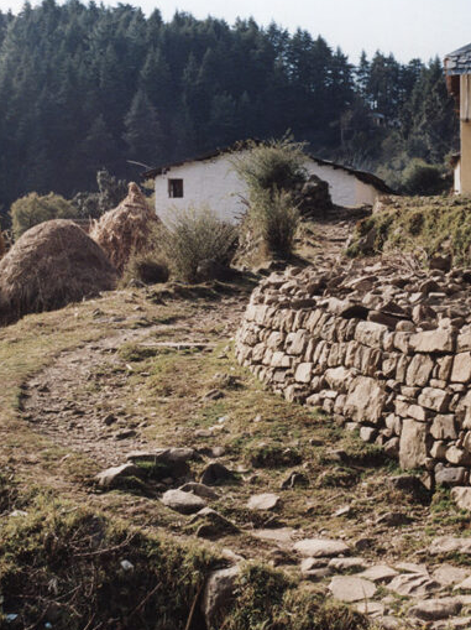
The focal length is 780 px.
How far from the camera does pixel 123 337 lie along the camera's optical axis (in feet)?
36.1

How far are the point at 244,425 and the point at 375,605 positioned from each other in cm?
295

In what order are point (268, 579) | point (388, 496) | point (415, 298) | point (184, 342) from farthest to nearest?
point (184, 342), point (415, 298), point (388, 496), point (268, 579)

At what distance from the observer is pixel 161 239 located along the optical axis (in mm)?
16260

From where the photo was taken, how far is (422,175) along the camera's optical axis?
45124 millimetres

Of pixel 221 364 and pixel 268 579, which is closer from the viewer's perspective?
pixel 268 579

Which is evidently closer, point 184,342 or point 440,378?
point 440,378

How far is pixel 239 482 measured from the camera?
5648 mm

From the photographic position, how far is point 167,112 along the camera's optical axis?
7553 cm

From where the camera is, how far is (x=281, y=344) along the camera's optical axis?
781cm

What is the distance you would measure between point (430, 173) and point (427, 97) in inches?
999

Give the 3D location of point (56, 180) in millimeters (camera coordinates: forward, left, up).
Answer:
(68715, 15871, 11932)

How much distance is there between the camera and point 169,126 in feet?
244

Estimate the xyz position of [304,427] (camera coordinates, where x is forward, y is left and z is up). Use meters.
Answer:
(6.47, -0.57, -0.93)

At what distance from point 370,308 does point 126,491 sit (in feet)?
9.26

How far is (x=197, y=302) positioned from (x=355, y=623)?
33.0 ft

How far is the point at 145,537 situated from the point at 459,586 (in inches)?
66.3

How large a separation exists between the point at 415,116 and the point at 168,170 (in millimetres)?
44484

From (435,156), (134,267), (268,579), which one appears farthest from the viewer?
(435,156)

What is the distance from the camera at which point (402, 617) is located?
144 inches

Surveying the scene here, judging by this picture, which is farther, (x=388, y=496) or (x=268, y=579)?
(x=388, y=496)

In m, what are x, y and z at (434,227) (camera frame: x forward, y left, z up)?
(10.25, -2.63, 1.16)

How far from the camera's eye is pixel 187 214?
16.2m
